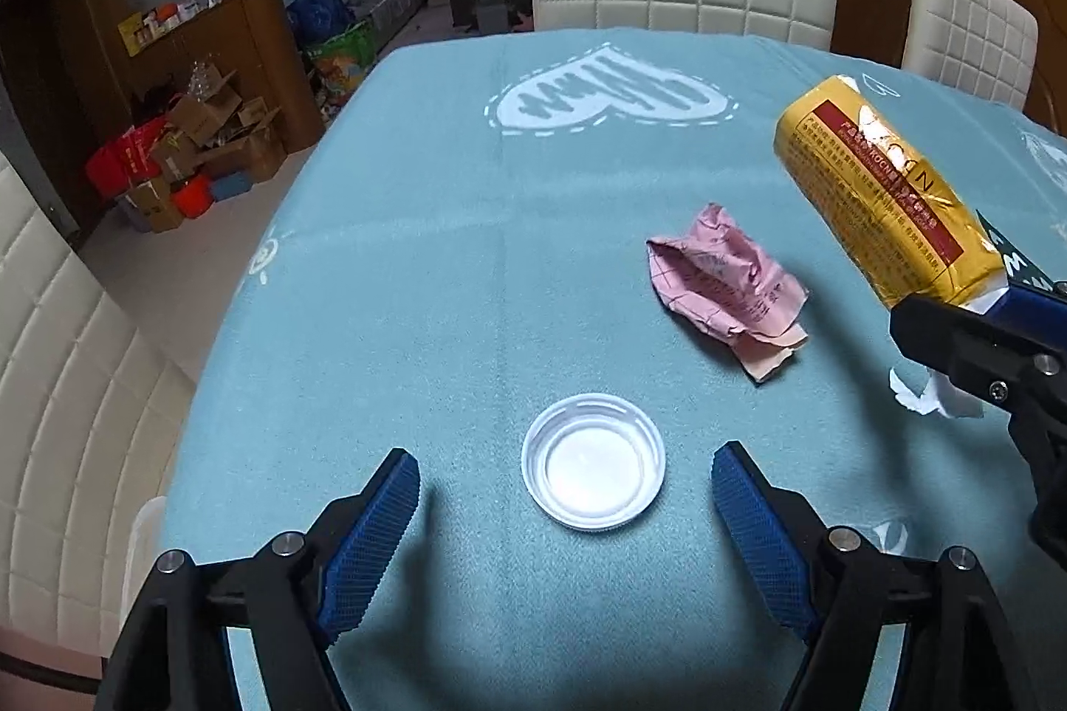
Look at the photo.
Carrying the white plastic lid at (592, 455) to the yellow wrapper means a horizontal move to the right in the frame.
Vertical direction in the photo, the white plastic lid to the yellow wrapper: up.
